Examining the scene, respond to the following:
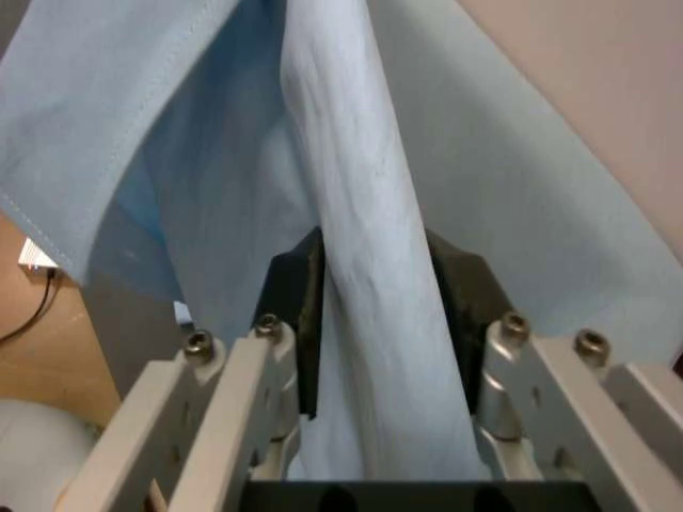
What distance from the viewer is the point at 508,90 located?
61.8 cm

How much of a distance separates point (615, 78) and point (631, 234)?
192mm

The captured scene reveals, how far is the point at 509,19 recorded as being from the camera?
644mm

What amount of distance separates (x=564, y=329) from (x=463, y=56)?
41.8 centimetres

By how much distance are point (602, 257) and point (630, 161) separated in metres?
0.14

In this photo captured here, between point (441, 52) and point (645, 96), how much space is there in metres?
0.33

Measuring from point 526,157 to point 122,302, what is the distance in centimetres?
72.0

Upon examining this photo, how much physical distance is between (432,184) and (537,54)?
25.4 centimetres

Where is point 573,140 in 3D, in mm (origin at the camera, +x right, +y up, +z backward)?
(412, 154, -600)

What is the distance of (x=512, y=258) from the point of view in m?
0.66

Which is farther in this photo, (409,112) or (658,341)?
(409,112)

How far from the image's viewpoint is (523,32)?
634 mm

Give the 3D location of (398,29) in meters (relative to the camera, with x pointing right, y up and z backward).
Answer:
(0.122, 0.343, -0.692)

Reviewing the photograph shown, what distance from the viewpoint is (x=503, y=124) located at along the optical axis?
613mm

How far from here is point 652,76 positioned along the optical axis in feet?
1.72

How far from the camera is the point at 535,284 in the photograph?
25.51 inches

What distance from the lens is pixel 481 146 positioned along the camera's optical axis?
64.3 centimetres

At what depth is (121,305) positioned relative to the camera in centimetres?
58.0

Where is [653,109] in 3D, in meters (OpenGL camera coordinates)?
(0.494, 0.173, -0.536)
